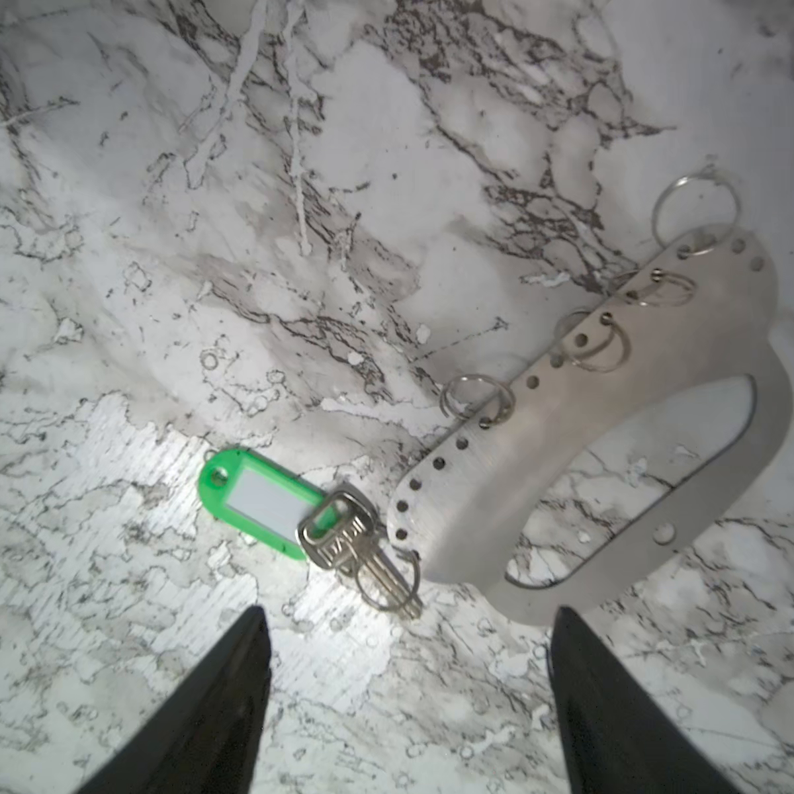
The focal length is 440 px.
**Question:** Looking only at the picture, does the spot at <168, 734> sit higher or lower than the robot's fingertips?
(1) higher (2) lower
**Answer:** 2

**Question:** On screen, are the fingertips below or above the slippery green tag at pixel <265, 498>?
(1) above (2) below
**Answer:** 2

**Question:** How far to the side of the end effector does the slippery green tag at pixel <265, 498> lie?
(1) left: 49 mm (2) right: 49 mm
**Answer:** 1

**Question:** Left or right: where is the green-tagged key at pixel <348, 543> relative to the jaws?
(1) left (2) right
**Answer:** 1

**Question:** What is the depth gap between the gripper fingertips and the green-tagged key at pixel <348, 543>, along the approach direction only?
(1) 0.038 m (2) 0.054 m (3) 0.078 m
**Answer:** 2

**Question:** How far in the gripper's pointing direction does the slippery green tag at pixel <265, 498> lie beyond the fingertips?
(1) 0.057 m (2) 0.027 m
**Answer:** 1

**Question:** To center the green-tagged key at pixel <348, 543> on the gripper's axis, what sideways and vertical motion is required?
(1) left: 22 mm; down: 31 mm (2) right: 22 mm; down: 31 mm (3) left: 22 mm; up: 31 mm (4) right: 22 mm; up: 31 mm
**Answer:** 1

